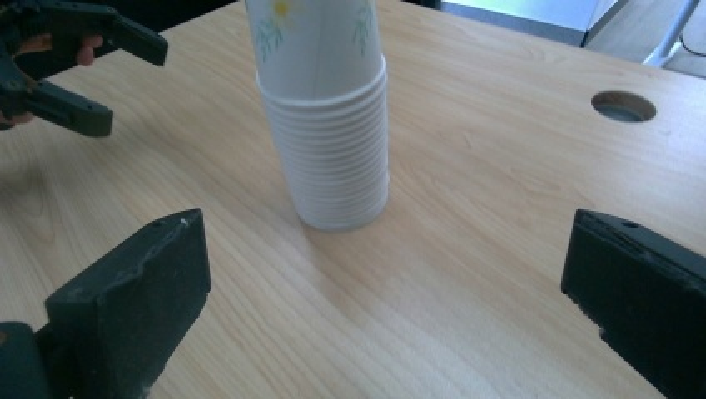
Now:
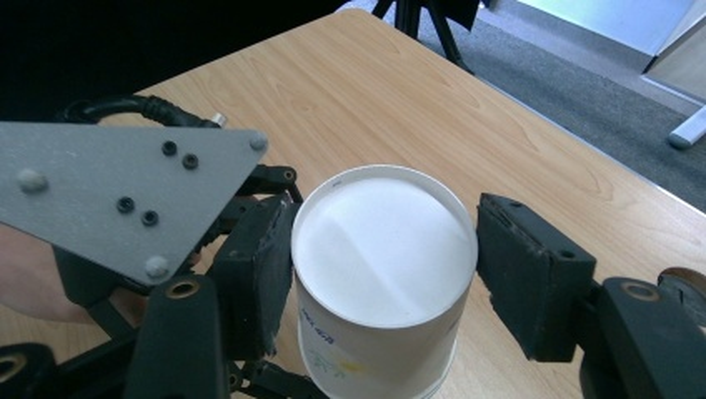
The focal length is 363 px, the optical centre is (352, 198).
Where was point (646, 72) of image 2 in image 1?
[583, 46]
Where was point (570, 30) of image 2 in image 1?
[509, 22]
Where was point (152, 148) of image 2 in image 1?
moved
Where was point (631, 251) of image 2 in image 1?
[566, 87]
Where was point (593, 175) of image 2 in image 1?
[526, 47]
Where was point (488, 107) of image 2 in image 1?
[428, 20]
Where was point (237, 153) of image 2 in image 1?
moved
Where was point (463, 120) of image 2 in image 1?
[407, 31]
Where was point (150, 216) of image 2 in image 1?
moved
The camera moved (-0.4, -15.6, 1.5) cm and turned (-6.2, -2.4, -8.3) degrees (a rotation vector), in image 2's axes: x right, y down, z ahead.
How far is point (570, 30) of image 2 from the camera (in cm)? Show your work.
In image 1: (509, 22)
Lens distortion: small
Without the rotation = (509, 22) rotated by (6.2, 2.4, 8.3) degrees = (566, -5)
Disparity in y = -5 - 30 = -35 px
Pixels from centre = -5 - 198 = -203 px
Depth = (focal length · move down - pixels from centre · move ahead) / disparity = (363 · (-15.6) - (-203) · 1.5) / (-35) = (-5662.8 - (-304.5)) / (-35) = -5358.3 / (-35) = 153.1 cm
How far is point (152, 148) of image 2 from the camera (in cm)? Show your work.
In image 1: it moved, so can't triangulate
Depth ≈ 11.3 cm
